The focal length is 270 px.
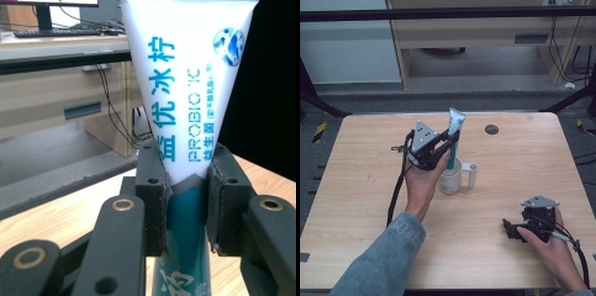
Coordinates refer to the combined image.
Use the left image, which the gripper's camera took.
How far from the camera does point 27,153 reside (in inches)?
68.90

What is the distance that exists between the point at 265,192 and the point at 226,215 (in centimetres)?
40.3

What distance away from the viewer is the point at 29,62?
909 millimetres

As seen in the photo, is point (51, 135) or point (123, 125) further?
point (51, 135)

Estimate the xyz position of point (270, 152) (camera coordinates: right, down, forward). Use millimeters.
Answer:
(349, 12, 749)

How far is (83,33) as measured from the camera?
4.753 feet

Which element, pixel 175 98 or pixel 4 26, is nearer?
pixel 175 98

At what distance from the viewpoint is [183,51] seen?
0.078 m

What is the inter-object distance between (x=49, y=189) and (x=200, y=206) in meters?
1.429

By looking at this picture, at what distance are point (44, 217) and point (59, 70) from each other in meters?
1.054

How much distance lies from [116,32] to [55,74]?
0.460 metres

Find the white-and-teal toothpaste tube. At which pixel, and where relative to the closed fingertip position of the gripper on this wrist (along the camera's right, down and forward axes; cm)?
[188,98], offset (0.0, -2.3, -3.1)

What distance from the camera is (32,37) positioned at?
1308 millimetres

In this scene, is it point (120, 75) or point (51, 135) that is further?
point (51, 135)

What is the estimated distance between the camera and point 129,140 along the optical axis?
1.697m

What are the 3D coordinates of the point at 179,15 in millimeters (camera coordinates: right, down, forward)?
(9, -38, 76)

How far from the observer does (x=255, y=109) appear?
0.748 m

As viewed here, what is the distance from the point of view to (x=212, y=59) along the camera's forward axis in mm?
79
